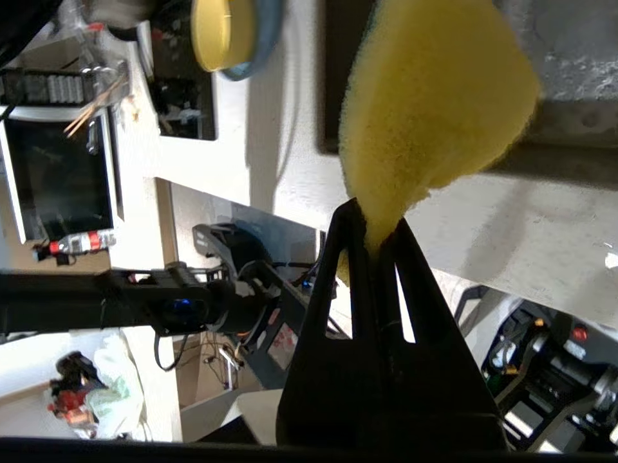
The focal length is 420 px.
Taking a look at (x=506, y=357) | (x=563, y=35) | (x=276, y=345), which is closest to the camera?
(x=563, y=35)

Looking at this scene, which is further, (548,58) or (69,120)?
(69,120)

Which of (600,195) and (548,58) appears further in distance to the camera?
(548,58)

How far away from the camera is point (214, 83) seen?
74.2 cm

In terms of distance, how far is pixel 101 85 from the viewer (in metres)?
1.130

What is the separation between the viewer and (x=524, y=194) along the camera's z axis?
314mm

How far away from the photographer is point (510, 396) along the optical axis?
954 millimetres

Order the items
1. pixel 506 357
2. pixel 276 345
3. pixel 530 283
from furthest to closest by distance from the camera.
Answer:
pixel 506 357, pixel 276 345, pixel 530 283

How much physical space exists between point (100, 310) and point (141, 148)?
72.3cm

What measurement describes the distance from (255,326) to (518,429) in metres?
0.644

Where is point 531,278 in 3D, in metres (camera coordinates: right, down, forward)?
(0.177, 0.037, 0.320)

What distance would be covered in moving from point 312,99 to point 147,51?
0.624m

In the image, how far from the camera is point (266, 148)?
0.635 metres

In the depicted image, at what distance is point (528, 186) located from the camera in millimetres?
310

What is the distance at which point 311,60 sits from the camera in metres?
0.511

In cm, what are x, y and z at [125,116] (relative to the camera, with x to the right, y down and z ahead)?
(-51.7, -32.6, 118.9)

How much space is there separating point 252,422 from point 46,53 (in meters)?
1.636

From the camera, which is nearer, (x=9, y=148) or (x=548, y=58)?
(x=548, y=58)

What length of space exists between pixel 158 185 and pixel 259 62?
72.4cm

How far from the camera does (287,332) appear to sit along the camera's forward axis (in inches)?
25.86

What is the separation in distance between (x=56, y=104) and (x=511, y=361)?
1420 millimetres

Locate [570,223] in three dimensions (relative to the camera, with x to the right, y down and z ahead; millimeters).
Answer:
(189, -6, 289)

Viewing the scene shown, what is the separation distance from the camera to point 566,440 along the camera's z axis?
1.030 metres
